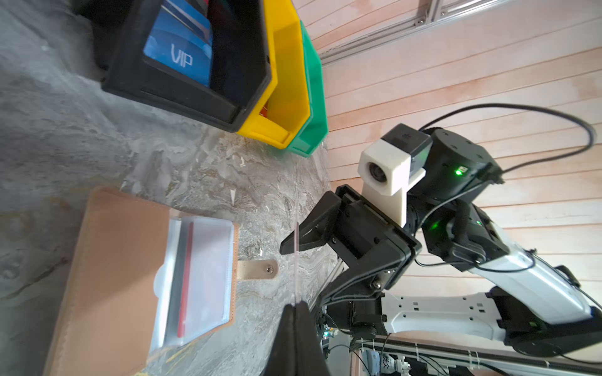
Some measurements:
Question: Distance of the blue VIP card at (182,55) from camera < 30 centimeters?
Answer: yes

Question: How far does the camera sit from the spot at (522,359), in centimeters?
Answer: 60.9 centimeters

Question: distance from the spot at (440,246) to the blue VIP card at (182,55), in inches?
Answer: 13.4 inches

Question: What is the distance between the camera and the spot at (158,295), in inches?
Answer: 6.2 inches

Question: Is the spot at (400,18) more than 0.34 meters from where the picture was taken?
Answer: yes

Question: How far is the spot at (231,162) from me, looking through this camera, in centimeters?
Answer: 26.8 centimeters

